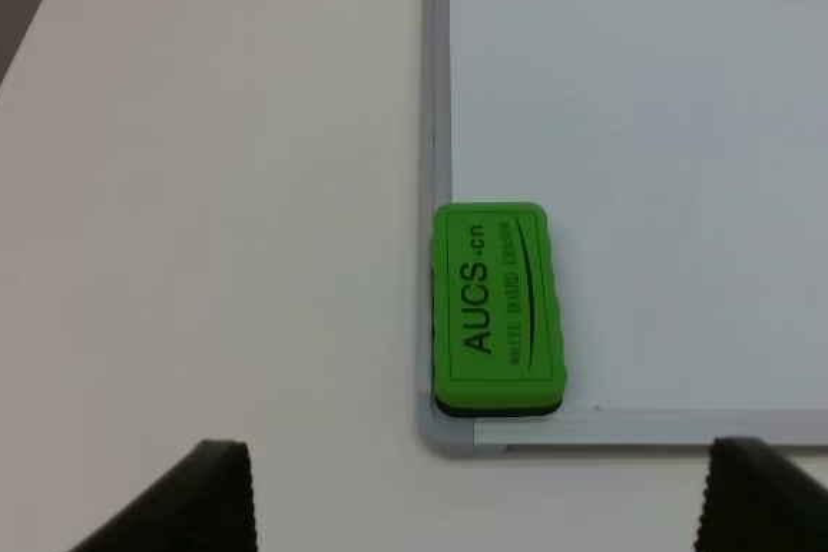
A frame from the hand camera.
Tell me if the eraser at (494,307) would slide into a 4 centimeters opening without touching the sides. No.
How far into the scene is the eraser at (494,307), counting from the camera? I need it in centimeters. 41.4 centimeters.
